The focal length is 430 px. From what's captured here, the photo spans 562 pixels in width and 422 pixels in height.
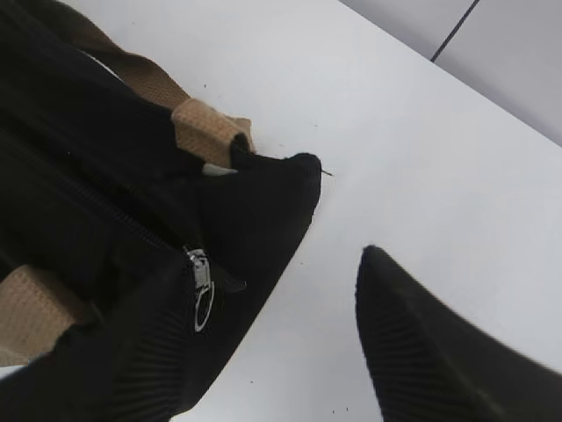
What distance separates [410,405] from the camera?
0.272ft

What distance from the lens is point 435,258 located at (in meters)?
0.346

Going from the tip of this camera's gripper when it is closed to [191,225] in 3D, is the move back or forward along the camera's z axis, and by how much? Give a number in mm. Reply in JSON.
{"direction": "forward", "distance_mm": 53}

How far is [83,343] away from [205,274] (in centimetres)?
12.3

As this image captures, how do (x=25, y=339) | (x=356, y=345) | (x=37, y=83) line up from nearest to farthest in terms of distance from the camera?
(x=25, y=339) < (x=37, y=83) < (x=356, y=345)

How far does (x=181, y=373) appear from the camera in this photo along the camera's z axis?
0.348 feet

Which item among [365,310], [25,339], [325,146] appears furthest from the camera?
[325,146]

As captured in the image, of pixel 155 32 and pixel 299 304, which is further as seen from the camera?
pixel 155 32

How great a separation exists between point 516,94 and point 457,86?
5.3 cm

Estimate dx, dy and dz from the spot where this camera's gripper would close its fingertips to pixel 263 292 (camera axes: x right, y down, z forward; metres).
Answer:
(-0.012, 0.044, 0.185)

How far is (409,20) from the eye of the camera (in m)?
0.410

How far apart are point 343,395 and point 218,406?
0.089 m

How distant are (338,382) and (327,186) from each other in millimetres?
148

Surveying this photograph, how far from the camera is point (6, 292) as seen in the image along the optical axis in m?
0.145

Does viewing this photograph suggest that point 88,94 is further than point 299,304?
No

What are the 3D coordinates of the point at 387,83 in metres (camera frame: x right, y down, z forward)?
(0.095, -0.102, 0.393)

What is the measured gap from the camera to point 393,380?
0.093 m

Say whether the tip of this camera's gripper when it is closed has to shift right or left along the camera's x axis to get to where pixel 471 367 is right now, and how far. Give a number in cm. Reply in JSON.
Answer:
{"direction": "right", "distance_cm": 3.1}

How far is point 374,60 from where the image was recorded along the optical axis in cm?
39.9

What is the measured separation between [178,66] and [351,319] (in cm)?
25.4

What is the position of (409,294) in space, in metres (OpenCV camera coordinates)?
(0.027, 0.021, 0.093)

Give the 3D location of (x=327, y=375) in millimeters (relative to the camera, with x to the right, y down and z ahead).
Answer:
(32, 130, 312)

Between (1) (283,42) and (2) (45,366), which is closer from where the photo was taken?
(2) (45,366)

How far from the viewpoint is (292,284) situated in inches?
12.91

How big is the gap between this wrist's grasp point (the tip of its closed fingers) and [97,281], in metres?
0.073

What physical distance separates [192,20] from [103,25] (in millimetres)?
77

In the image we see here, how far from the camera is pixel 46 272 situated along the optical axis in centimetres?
15.2
